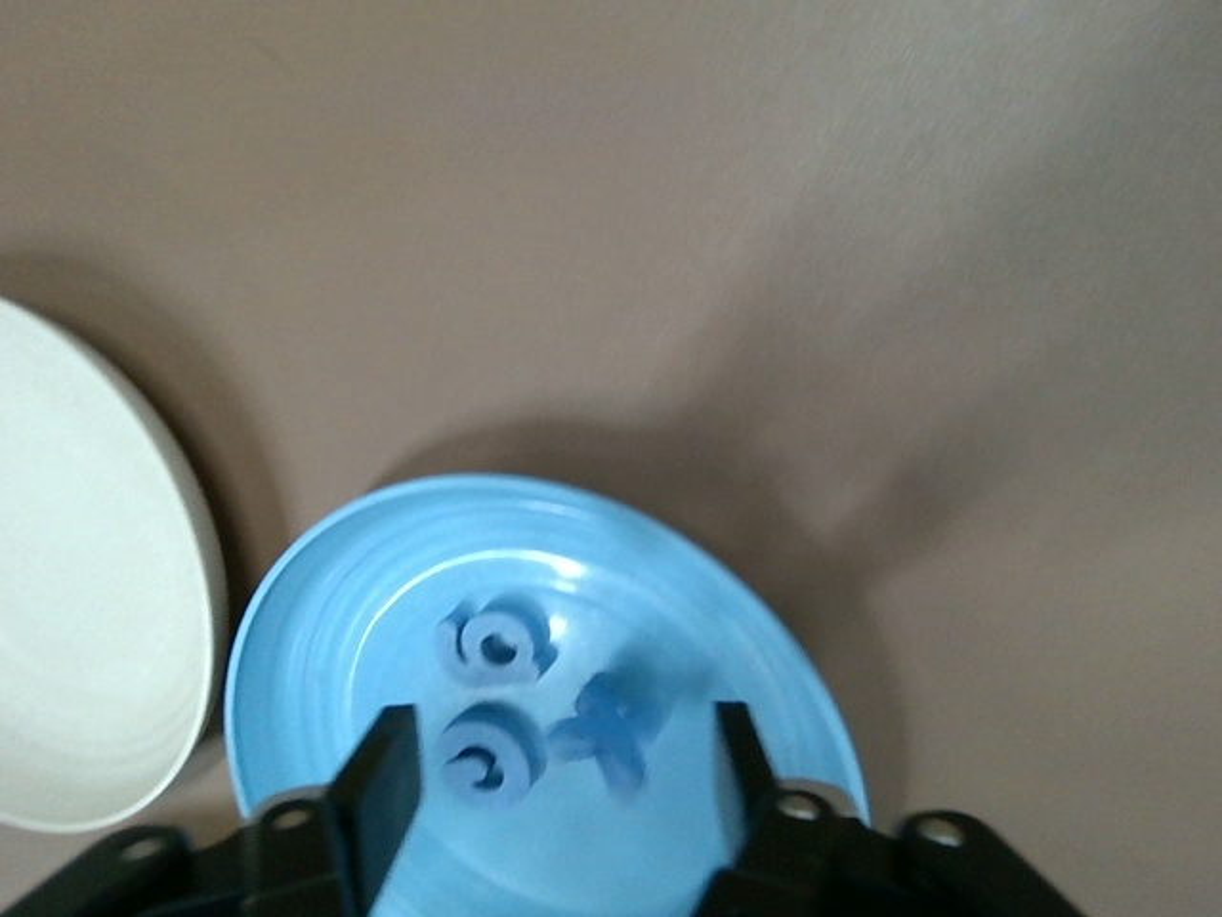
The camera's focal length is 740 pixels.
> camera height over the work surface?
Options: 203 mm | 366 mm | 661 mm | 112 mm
203 mm
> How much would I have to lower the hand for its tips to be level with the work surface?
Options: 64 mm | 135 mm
64 mm
